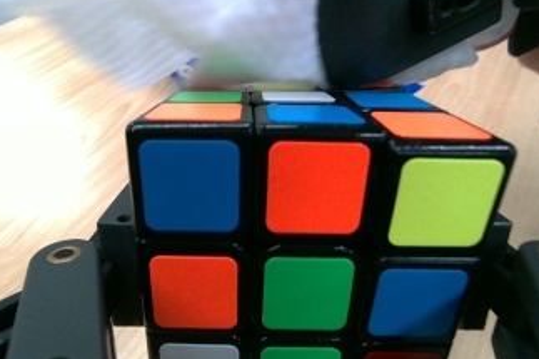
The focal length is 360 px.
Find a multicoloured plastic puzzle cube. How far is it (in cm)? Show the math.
Location: (316, 194)
Edges: (137, 233), (489, 233)
Size in the image = 489 - 137 = 352 px
Physical size ≈ 6.4 cm
Depth = focal length · physical size / size in the image = 360 · 6.4 / 352 = 6.5 cm
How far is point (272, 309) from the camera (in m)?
0.071
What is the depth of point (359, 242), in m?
0.065
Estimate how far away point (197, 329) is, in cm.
7.4
